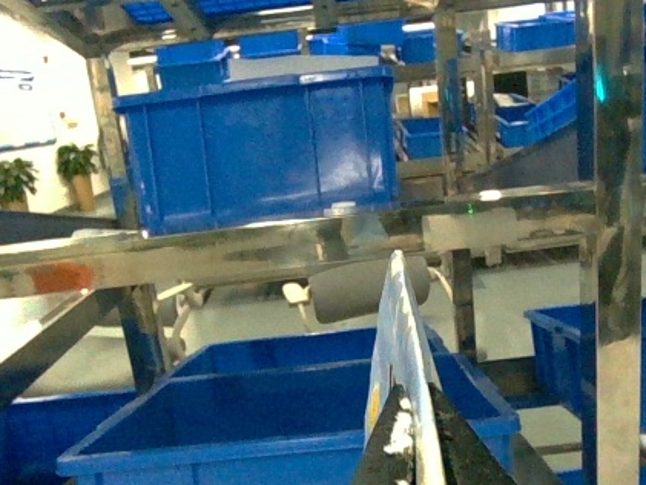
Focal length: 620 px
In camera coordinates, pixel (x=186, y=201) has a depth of 31.2 inches.
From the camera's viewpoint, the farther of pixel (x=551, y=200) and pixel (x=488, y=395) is pixel (x=488, y=395).
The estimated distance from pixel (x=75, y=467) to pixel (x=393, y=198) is 18.6 inches.
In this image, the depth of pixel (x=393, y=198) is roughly 31.0 inches.
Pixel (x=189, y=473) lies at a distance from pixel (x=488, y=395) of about 13.1 inches.
